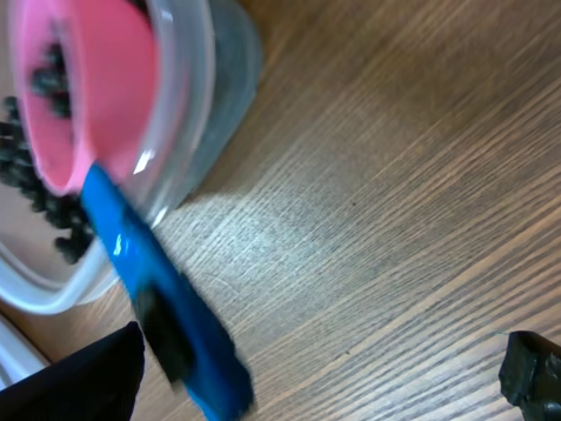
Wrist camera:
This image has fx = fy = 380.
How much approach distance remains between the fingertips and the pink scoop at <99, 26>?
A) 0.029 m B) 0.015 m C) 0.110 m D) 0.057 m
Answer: D) 0.057 m
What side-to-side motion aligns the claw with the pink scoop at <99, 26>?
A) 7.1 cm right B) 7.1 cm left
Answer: B) 7.1 cm left
